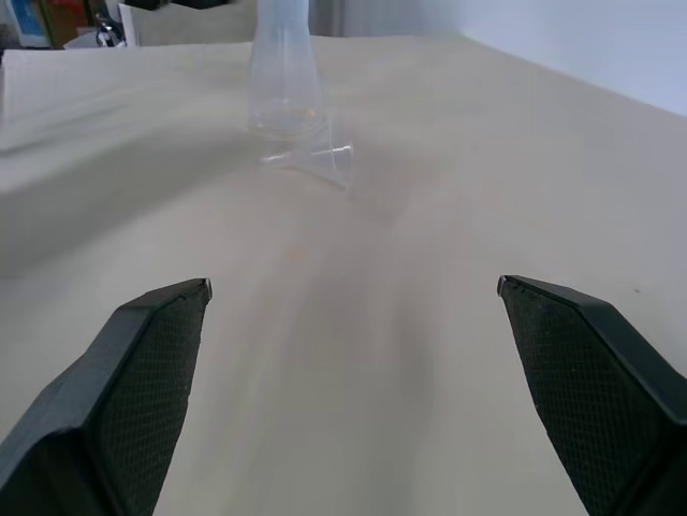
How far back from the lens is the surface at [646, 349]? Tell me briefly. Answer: 6.4 cm, roughly.
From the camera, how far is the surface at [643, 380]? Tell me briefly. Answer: 5.9 cm, roughly.
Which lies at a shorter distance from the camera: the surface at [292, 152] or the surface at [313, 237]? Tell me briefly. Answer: The surface at [313, 237] is closer to the camera.
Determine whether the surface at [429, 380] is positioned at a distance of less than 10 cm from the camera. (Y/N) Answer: N.
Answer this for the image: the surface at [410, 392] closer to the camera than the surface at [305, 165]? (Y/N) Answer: Y.
